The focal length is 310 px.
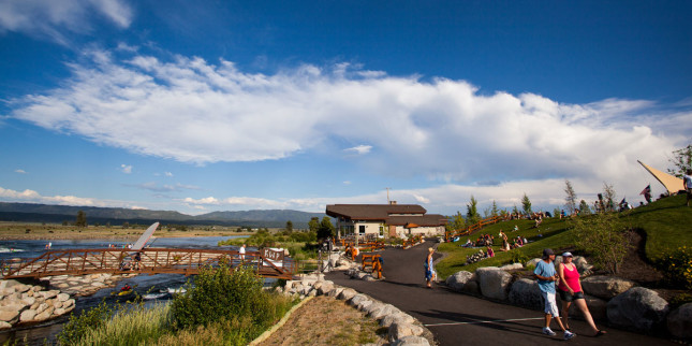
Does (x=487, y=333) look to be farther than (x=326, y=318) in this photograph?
No

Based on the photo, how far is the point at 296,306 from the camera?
14523 millimetres

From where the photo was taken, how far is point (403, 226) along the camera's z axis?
55000 mm

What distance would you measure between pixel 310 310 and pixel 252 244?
2228 inches

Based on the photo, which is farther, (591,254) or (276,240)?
(276,240)

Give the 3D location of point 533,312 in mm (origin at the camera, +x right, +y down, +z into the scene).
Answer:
(6545, 4843, 10820)

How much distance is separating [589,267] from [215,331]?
15.0 m

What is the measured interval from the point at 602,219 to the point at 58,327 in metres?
28.7

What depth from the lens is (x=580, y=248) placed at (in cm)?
1576

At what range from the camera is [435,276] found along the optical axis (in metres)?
18.6

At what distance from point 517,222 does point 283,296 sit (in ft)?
113

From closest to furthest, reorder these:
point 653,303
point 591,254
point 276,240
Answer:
point 653,303 < point 591,254 < point 276,240

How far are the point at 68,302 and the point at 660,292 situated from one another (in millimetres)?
31099

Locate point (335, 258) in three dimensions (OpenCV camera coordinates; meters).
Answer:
(-1.10, 8.71, 31.69)

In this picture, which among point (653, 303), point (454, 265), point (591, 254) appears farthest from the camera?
point (454, 265)

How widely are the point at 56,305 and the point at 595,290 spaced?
2962 centimetres

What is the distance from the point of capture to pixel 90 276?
1200 inches

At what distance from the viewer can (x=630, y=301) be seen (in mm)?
8500

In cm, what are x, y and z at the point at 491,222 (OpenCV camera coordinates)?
(2161, 739, 4597)

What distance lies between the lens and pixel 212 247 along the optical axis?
65.4 meters

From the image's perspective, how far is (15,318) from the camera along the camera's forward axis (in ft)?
59.5

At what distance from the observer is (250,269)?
14094mm

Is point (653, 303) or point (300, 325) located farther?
point (300, 325)
